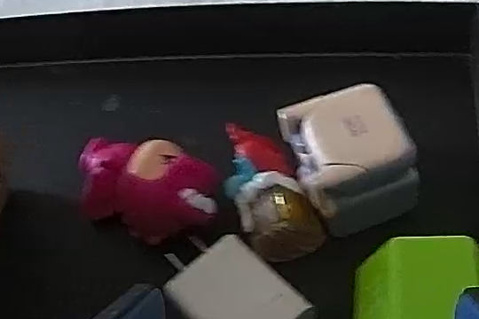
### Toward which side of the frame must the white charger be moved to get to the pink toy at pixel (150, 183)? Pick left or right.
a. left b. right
a

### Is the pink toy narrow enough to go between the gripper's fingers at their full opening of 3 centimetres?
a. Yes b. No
b

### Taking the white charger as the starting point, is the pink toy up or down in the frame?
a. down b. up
b

